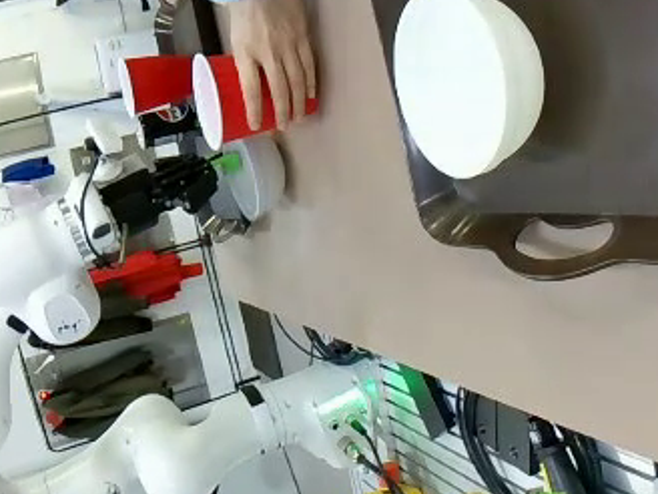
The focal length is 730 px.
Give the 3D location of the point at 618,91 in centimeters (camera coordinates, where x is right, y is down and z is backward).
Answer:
(15.2, -8.4, -35.9)

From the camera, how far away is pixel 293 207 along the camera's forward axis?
878 millimetres

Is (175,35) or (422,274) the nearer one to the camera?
(422,274)

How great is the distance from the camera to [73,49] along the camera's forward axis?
445.3 cm

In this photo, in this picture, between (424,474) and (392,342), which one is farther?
(424,474)

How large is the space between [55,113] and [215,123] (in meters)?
4.173

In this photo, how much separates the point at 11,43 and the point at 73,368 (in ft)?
7.011

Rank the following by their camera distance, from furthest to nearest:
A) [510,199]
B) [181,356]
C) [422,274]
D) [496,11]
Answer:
[181,356], [422,274], [510,199], [496,11]

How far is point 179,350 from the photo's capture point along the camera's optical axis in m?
4.409

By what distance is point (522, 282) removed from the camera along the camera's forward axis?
0.489 meters

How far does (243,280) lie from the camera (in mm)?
1193

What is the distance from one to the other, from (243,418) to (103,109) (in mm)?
3861

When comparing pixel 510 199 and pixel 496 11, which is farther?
pixel 510 199

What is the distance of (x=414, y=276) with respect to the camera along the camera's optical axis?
0.636 metres

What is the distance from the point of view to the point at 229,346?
4.517 meters

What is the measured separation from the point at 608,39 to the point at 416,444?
81.6cm

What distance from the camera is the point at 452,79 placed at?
1.313ft

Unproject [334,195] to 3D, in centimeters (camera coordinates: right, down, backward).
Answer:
(0.5, -5.3, -75.6)

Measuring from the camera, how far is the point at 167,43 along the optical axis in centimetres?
122.1

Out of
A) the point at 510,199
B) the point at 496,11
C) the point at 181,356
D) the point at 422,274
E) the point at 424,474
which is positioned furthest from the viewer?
the point at 181,356

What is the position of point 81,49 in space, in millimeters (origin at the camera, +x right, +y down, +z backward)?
(-1605, -1313, -4469)

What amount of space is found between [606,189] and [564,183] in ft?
0.117

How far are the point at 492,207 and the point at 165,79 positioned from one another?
2.379 feet
